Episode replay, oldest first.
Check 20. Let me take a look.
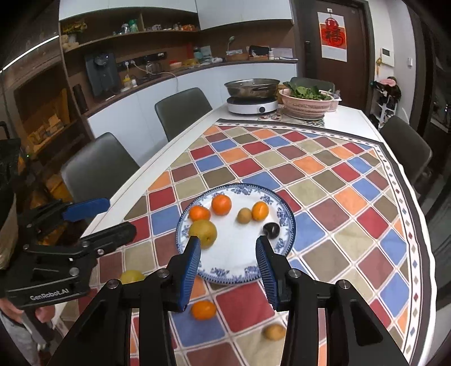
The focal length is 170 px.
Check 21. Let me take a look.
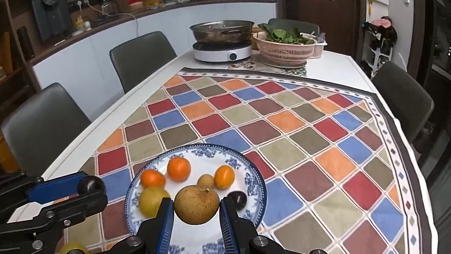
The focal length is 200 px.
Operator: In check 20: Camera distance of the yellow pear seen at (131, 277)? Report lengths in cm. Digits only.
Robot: 22.6
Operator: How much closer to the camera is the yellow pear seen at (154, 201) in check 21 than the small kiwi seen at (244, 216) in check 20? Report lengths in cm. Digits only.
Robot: 4.8
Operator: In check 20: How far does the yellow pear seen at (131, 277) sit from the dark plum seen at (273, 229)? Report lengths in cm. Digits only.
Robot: 24.8
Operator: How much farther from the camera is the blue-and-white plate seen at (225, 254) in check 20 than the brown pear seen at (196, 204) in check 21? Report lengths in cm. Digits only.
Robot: 16.7
